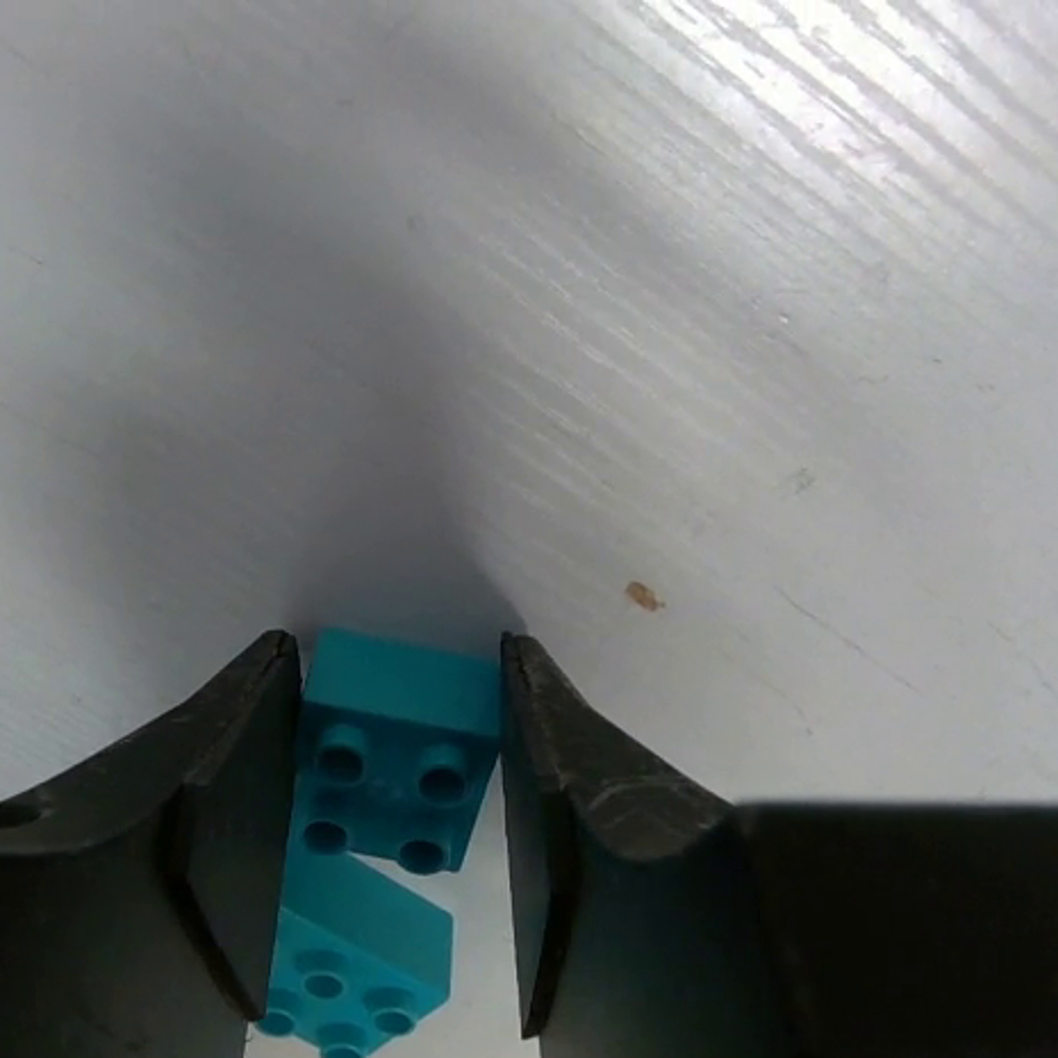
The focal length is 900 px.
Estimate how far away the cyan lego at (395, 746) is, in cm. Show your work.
True size: about 3.4 cm
Opposite edges: (375, 853), (415, 648)
Size in the image = sqrt((415 - 375)^2 + (853 - 648)^2) = 209 px
Depth = focal length * true size / size in the image = 900 * 3.4 / 209 = 14.6 cm
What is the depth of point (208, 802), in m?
0.08
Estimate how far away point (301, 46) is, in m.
0.11
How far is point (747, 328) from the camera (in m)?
0.12
